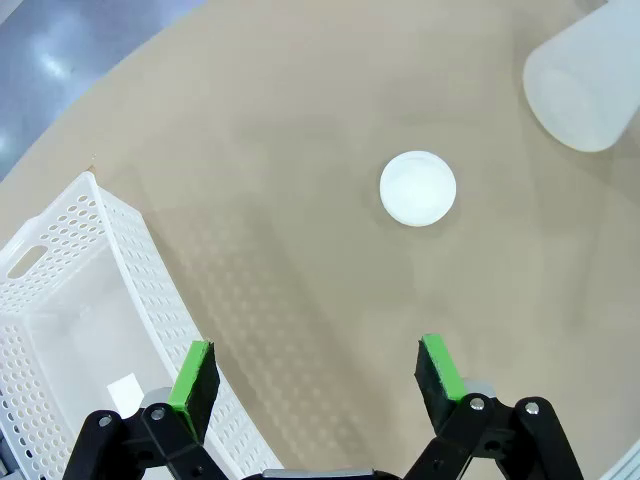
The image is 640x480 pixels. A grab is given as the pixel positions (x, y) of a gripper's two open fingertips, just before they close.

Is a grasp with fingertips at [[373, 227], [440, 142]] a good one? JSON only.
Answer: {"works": true}

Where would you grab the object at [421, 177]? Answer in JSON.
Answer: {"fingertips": [[382, 159], [451, 222]]}

